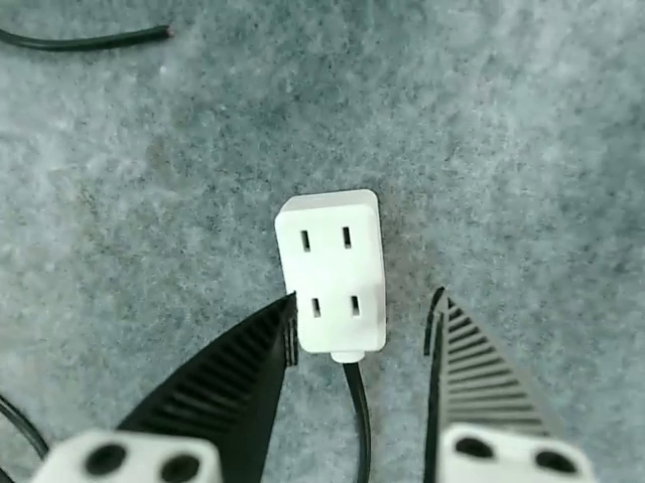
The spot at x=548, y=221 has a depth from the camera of 0.139 m.
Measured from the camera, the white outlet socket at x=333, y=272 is 0.131 m away.
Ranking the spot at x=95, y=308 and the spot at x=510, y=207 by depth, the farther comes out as the spot at x=95, y=308.
